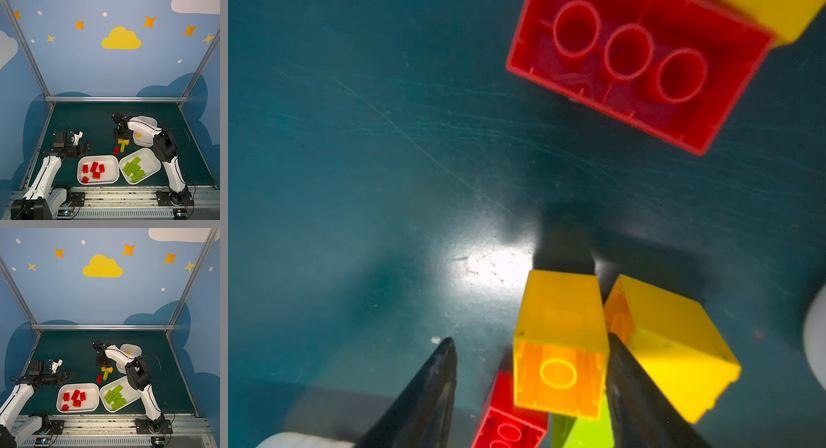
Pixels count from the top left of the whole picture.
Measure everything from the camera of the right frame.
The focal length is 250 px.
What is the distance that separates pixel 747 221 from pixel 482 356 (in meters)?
0.146

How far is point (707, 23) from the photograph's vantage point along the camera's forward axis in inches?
2.60

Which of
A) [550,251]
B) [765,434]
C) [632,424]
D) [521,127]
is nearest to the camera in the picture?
[632,424]

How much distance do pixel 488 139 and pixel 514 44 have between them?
38 mm

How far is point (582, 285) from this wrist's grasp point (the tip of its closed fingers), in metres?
0.034

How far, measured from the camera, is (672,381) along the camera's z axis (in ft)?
0.317

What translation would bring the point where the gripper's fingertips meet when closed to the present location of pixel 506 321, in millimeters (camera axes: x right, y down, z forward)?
(-9, 6, 43)

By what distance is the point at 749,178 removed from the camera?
0.095 m

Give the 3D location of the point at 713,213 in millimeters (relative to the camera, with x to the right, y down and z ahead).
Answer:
(75, -4, 102)

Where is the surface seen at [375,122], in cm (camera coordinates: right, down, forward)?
(-6.7, -4.2, 10.8)

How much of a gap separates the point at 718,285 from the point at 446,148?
132mm

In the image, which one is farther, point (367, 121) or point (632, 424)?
point (367, 121)

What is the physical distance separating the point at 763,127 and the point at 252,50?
20.9cm

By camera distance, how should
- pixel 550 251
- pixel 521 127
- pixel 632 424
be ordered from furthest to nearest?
pixel 550 251, pixel 521 127, pixel 632 424

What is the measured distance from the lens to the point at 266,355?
0.621 feet

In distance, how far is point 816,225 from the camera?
3.86 inches

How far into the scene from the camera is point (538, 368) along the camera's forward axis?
0.091 metres

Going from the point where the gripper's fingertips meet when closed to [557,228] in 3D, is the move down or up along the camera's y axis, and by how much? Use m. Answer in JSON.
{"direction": "up", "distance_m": 0.042}

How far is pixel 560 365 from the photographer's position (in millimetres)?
91

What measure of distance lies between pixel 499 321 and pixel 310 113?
132 millimetres

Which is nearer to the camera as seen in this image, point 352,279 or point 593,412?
point 593,412

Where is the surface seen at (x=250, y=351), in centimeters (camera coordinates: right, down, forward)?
(-20.5, 8.8, 19.1)

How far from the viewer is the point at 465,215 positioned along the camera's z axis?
0.119 m

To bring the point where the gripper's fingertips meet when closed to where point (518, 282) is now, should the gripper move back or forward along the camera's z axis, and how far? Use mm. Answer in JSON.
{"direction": "forward", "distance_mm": 31}

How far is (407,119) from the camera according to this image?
106mm

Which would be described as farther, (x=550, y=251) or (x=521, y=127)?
(x=550, y=251)
